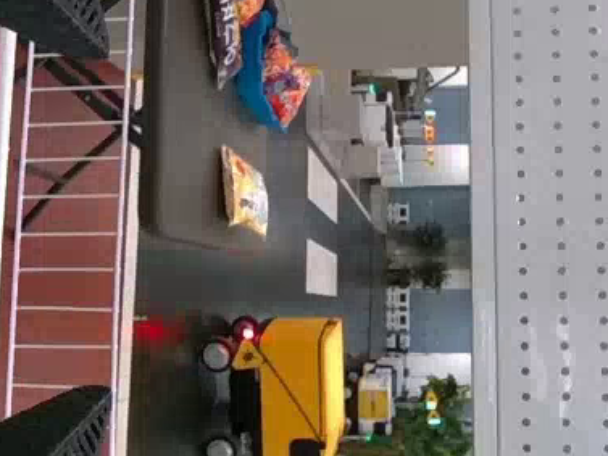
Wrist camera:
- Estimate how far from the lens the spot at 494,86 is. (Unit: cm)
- 40.5 cm
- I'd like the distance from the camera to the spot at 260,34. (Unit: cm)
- 161.7 cm
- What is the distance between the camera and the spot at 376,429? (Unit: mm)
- 7760 mm
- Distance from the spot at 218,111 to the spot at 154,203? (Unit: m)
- 0.410 m
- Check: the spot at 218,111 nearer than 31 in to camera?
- Nope
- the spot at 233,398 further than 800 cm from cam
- Nope
